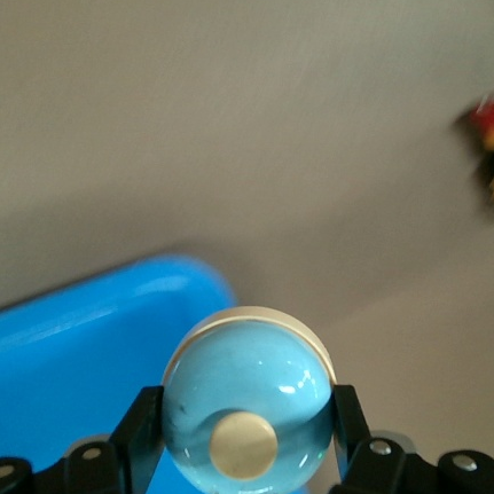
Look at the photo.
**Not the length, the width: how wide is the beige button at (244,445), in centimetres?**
1.9 cm

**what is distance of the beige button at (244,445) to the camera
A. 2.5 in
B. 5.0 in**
B

